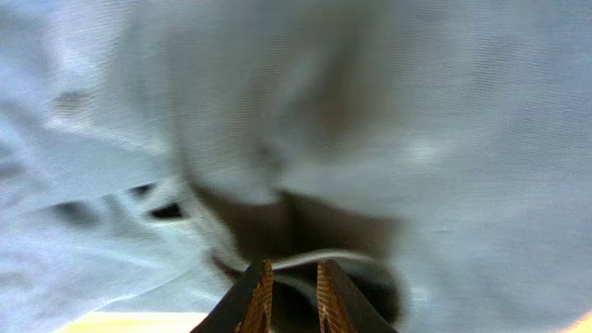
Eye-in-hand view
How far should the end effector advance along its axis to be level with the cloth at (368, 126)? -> 2.2 inches
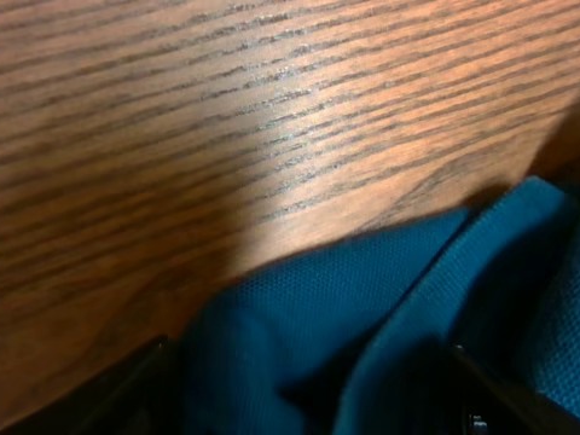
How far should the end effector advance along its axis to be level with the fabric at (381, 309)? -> 0.5 inches
